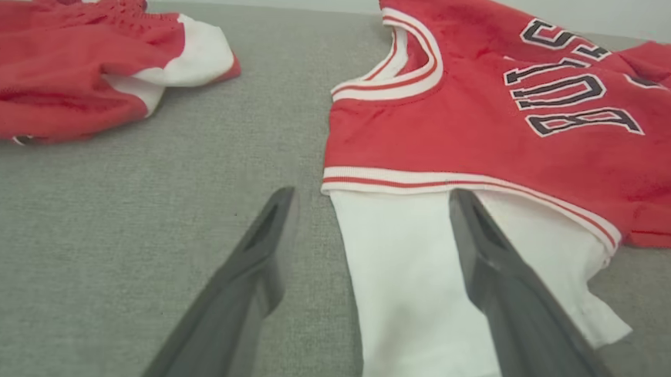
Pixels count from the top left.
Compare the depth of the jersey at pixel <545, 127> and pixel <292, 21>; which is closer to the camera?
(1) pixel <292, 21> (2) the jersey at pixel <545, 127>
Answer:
(2) the jersey at pixel <545, 127>
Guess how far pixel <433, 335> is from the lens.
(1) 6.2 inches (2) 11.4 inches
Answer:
(1) 6.2 inches
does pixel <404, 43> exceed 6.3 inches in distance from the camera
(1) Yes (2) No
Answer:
(1) Yes
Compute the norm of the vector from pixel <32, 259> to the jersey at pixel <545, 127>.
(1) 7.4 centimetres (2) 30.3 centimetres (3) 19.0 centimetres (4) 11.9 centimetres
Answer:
(2) 30.3 centimetres
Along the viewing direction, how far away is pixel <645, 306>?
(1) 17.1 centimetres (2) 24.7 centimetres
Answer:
(1) 17.1 centimetres
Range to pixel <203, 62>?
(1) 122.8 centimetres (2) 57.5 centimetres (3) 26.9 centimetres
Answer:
(3) 26.9 centimetres
